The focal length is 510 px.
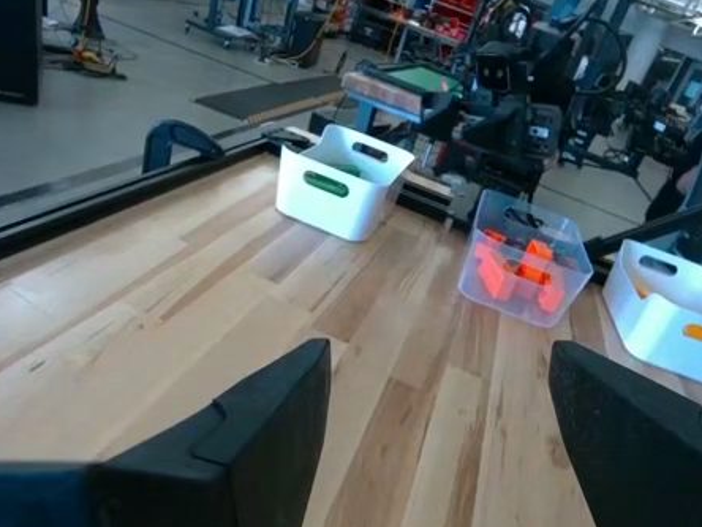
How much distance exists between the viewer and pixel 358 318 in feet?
1.61

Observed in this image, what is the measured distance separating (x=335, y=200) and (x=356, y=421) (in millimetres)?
307

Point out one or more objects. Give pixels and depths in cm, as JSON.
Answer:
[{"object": "bins", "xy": [525, 271], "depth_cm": 54.7}]

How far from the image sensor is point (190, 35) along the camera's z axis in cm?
530.2

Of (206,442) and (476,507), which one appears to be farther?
(476,507)

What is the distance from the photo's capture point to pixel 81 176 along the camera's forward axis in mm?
2426

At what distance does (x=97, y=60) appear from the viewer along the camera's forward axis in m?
3.68

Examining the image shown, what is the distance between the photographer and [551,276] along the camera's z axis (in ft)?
1.77

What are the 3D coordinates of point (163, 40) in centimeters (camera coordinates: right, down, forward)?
(-167.9, -201.7, 486.2)

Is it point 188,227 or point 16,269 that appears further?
point 188,227

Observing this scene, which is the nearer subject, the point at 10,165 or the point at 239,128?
the point at 10,165

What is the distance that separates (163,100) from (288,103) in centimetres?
100.5

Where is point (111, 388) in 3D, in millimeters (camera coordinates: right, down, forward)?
(-155, 82, 347)

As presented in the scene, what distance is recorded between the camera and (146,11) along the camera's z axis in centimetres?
558.2

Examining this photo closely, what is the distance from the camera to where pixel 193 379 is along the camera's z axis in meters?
0.37

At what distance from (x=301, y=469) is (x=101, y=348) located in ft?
1.11

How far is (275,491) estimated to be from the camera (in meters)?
0.07

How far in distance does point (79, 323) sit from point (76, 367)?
4.7 cm
